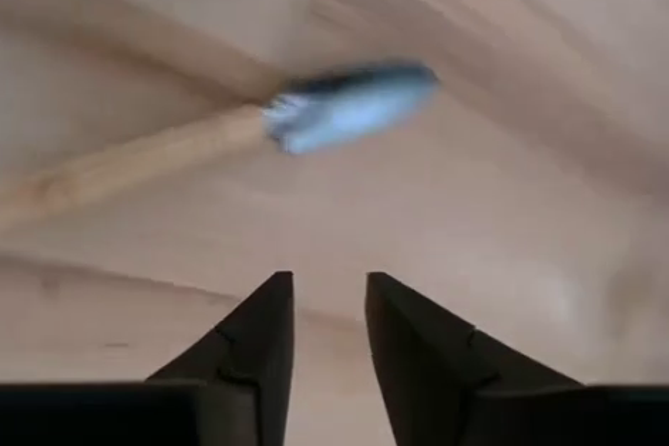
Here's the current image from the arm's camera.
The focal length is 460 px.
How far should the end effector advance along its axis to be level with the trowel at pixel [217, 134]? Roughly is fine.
60 millimeters
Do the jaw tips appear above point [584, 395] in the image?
yes
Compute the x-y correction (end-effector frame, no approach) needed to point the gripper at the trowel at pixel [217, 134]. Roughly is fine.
left by 36 millimeters; up by 28 millimeters
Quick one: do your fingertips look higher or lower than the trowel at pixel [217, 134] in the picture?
lower
